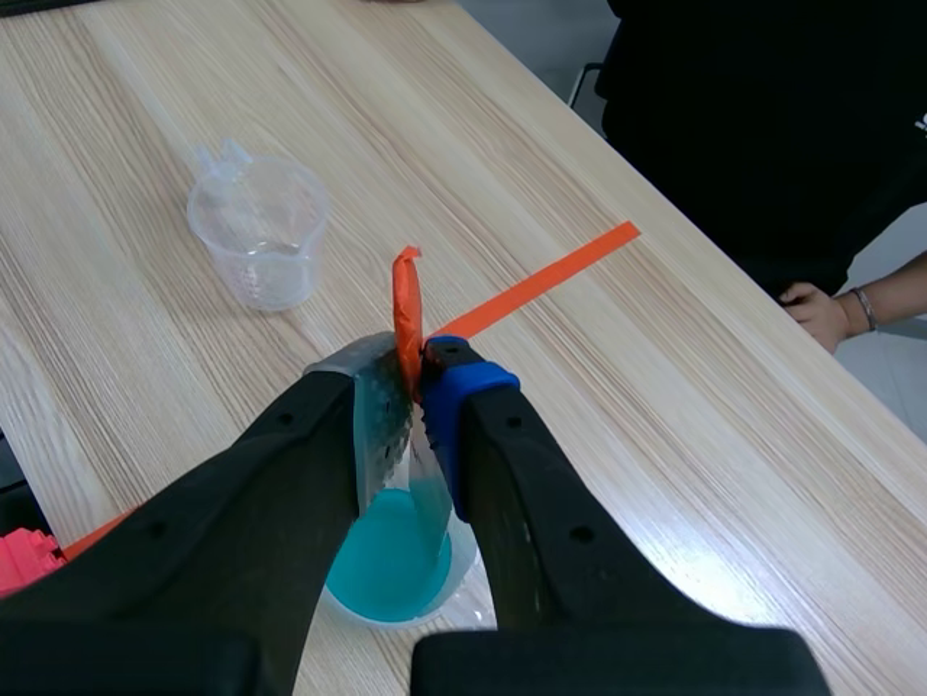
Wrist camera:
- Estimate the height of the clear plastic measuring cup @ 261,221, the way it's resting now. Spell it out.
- nine centimetres
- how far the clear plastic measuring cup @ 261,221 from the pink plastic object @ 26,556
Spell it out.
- twenty-eight centimetres
